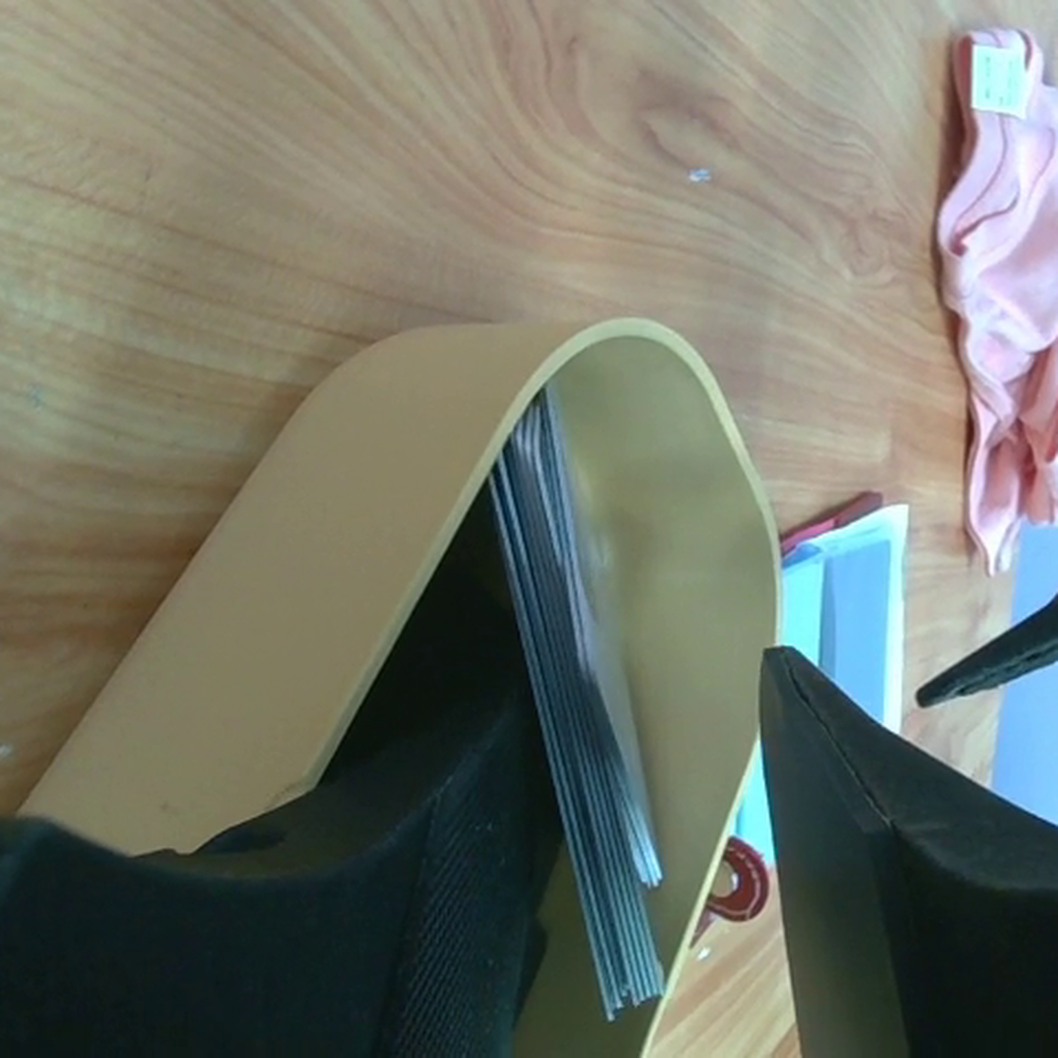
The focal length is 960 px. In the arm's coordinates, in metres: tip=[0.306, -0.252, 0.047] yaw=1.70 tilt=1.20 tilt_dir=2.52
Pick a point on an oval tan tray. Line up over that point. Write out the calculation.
Oval tan tray: at (212, 728)
Where the gripper would land: (451, 624)
Gap right in the image ≈ -0.064 m
Gap up in the image ≈ 0.002 m
Image right, in the arm's axes = (cos(yaw), sin(yaw)) = (cos(1.70), sin(1.70)) = (-0.129, 0.992)
Image up, in the arm's axes = (-sin(yaw), cos(yaw)) = (-0.992, -0.129)
Move = gap right × image right + gap up × image up = -0.064 × (-0.129, 0.992) + 0.002 × (-0.992, -0.129) = (0.006, -0.064) m
New position = tip + move = (0.306, -0.252) + (0.006, -0.064) = (0.312, -0.316) m
Length of the move = √(0.006² + (-0.064)²) = 0.064 m
Already lined up (within 0.02 m)? 0.064 ≥ 0.02, so no
